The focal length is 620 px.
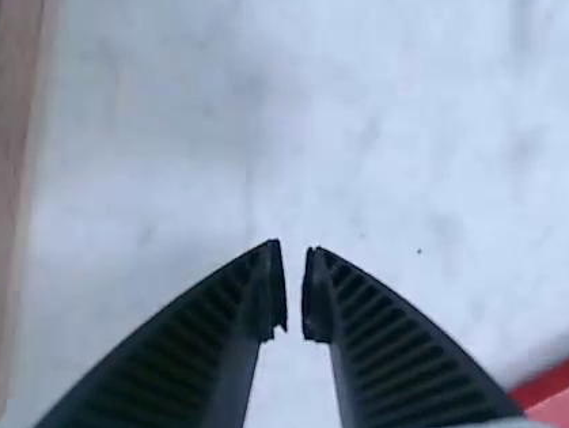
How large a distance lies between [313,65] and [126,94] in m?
0.043

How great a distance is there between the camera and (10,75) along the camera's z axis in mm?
139

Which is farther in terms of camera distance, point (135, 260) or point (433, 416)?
point (135, 260)

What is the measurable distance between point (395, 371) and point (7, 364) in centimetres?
11.2

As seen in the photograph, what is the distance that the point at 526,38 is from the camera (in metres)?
0.131

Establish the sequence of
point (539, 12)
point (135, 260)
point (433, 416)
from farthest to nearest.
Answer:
1. point (135, 260)
2. point (539, 12)
3. point (433, 416)

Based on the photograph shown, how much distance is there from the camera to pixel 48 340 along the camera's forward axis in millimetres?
163

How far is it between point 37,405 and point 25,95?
0.270 feet

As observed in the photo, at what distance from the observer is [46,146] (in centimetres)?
14.5

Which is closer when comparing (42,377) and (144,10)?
(144,10)

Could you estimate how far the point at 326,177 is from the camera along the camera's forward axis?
14.4 cm

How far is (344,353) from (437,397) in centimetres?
1.7

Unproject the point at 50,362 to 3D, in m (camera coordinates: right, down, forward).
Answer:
(-0.060, 0.038, 0.165)

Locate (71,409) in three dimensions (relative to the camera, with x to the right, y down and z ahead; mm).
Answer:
(-30, 27, 89)

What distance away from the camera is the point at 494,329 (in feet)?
0.504

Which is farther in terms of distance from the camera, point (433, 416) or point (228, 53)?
point (228, 53)

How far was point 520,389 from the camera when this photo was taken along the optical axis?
0.160 m

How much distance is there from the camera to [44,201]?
15.0 cm

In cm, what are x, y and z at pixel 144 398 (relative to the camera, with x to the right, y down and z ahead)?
(-2.0, 2.6, 9.2)

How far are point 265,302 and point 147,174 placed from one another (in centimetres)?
4.7

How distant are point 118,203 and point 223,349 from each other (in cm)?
6.1

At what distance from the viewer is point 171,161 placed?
0.145m

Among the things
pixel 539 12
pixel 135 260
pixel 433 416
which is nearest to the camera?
pixel 433 416
